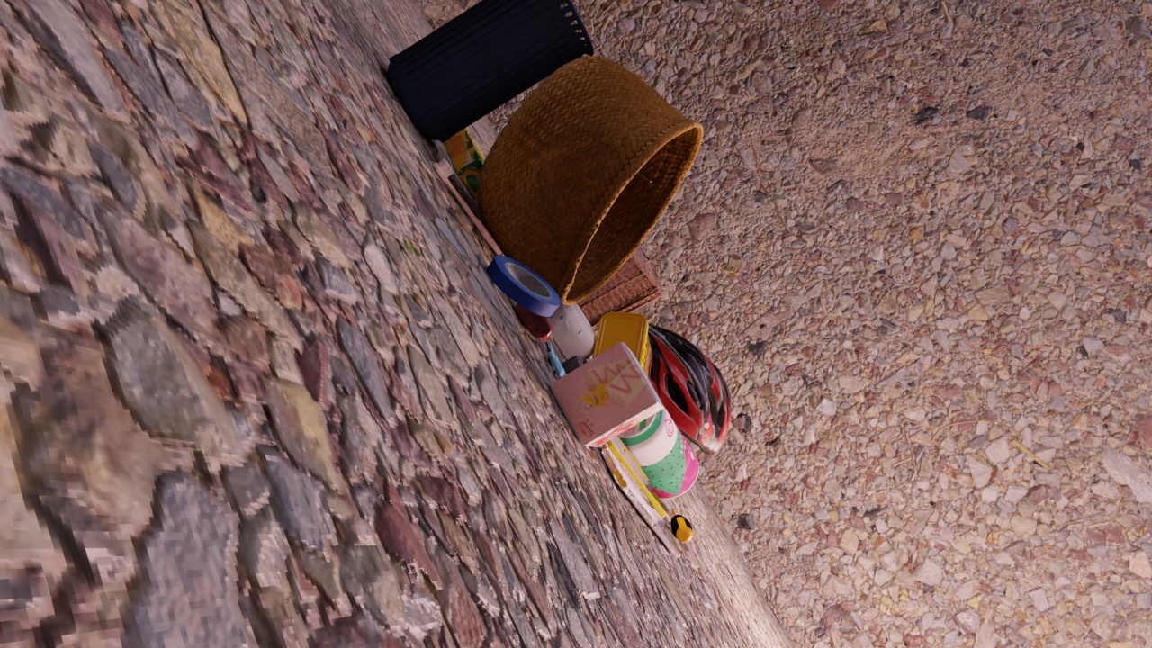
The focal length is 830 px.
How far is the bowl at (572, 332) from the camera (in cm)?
122.8
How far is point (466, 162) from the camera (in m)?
1.252
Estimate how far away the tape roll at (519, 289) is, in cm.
95.0
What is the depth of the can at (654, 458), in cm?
117.0
